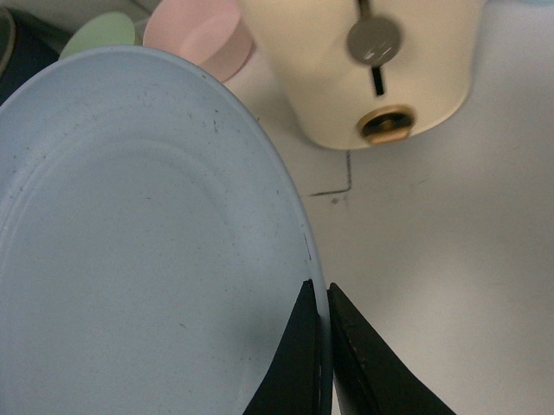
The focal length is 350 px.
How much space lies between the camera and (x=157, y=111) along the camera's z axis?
0.464 feet

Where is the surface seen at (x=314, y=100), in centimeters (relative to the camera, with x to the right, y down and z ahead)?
(2.2, -6.7, 20.8)

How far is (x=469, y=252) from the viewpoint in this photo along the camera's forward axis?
0.219 meters

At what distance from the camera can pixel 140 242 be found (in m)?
0.143

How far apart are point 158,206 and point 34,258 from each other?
8.4 cm

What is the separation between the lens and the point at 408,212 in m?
0.239

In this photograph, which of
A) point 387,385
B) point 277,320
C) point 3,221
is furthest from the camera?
point 3,221

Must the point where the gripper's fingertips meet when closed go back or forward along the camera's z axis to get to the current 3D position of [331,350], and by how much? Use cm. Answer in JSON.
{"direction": "back", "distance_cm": 2.2}

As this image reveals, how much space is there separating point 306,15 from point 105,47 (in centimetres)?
8.7

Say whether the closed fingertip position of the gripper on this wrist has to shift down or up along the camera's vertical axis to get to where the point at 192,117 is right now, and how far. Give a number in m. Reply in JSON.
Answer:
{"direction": "up", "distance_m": 0.059}

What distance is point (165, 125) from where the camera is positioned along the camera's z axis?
0.141 m

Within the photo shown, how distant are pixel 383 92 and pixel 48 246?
0.644 feet

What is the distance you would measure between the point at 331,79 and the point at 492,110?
13.3 cm

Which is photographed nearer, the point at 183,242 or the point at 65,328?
the point at 183,242

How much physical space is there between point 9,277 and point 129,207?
0.284 feet

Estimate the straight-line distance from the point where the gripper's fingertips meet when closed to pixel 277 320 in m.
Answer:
0.020

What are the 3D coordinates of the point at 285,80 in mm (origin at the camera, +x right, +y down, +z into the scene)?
(5, -77, 203)

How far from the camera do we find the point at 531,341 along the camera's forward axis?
194 millimetres

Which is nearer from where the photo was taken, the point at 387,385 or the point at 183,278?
the point at 387,385

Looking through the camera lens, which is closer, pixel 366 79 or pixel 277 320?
pixel 277 320

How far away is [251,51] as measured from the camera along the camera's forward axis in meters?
0.351

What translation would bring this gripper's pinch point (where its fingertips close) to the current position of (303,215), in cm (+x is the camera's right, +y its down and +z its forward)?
(-0.1, -2.1, -0.5)

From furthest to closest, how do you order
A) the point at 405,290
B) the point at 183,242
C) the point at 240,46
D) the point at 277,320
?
the point at 240,46 → the point at 405,290 → the point at 183,242 → the point at 277,320

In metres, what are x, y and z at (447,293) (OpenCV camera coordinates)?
(0.108, 0.052, 0.218)

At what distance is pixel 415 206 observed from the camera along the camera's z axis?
9.36 inches

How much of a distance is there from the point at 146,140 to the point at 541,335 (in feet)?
0.767

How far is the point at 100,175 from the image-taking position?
0.159 meters
